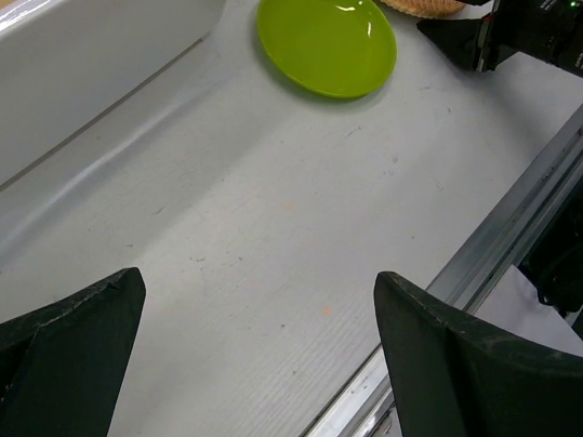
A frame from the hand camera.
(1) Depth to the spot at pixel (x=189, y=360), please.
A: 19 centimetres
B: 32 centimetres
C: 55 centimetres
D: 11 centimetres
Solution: B
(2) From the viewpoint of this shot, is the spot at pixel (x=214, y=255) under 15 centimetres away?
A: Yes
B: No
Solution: B
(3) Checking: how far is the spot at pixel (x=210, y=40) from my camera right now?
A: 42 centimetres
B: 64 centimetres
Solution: A
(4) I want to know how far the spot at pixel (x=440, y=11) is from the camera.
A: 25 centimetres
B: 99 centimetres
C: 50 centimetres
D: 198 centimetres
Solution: C
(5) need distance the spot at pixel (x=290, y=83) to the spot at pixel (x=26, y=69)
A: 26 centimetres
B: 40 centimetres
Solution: A
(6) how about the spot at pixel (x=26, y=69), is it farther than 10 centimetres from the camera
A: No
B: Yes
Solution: B
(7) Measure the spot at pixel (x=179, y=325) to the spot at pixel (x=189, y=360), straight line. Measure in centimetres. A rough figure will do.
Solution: 3 centimetres
